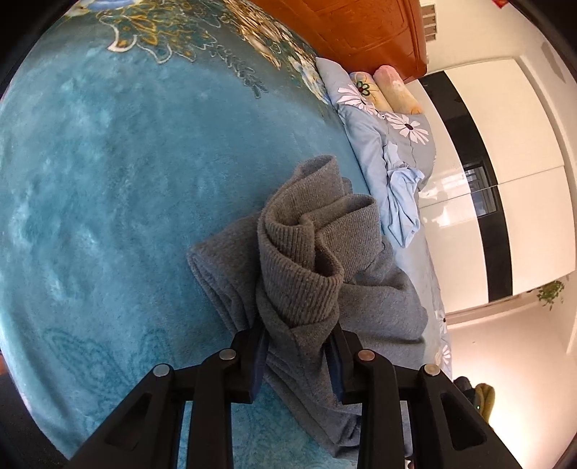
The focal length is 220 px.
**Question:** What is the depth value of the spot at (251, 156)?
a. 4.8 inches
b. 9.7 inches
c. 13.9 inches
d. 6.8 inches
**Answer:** d.

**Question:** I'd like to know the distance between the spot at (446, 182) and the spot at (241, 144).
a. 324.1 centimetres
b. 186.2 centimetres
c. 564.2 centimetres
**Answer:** b.

